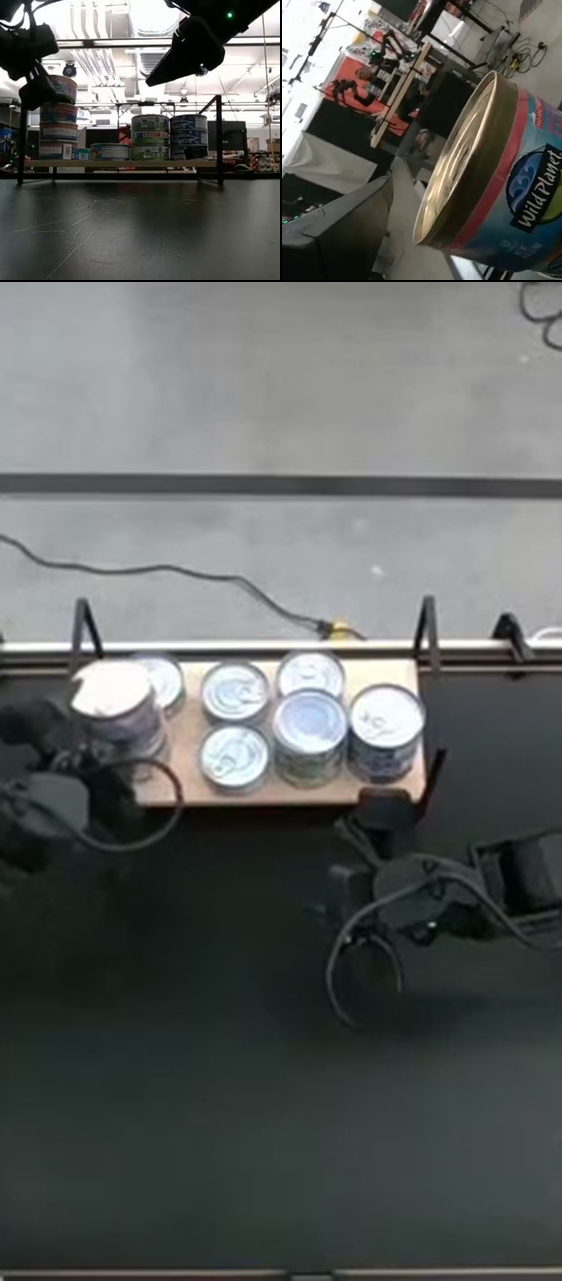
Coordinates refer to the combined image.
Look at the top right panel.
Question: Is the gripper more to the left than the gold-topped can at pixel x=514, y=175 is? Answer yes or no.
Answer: yes

